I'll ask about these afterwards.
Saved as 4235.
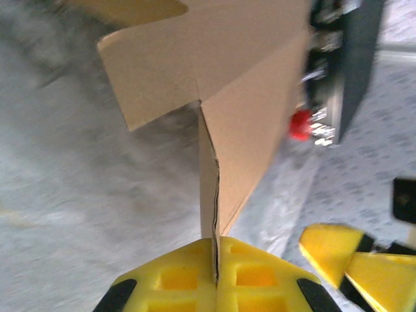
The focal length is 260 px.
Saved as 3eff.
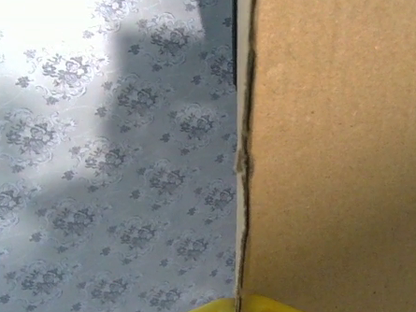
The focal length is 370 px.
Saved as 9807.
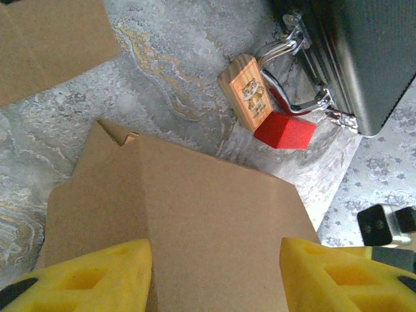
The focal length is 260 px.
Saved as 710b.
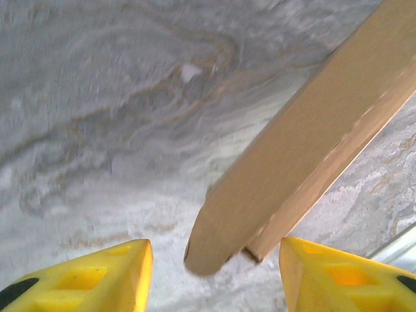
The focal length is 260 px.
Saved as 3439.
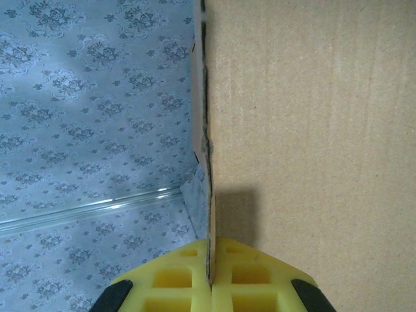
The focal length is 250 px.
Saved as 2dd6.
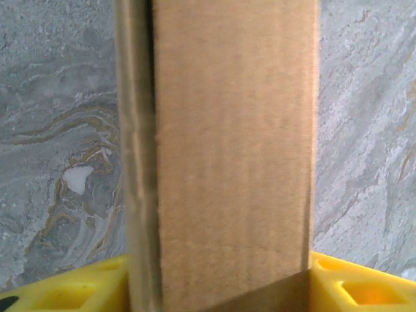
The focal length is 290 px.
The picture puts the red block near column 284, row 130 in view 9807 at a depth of 228 millimetres.
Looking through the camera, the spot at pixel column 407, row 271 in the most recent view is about 233 millimetres away.
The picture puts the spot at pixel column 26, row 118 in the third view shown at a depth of 122 millimetres.
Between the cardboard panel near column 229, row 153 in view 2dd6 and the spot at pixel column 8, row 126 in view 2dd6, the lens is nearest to the cardboard panel near column 229, row 153 in view 2dd6.
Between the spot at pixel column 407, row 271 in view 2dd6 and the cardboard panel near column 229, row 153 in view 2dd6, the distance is 255 millimetres.
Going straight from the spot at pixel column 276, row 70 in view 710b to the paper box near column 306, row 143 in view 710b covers 188 millimetres.
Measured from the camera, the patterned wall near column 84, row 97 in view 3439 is 480 millimetres away.
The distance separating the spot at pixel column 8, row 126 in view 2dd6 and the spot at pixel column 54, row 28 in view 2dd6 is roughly 73 millimetres.
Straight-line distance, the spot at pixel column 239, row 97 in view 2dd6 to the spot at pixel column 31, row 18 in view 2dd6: 195 millimetres.
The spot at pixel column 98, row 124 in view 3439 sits 532 millimetres from the camera.
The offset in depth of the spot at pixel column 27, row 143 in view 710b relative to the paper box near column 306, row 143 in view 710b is 149 millimetres.
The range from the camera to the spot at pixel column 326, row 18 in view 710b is 276 millimetres.
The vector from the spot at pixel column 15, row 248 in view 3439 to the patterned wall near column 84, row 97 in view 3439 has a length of 431 millimetres.
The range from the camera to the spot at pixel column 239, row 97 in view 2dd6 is 63 millimetres.
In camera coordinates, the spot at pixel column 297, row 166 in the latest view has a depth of 65 millimetres.
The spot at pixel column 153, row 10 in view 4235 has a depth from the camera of 171 millimetres.
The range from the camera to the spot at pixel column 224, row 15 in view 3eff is 490 millimetres.
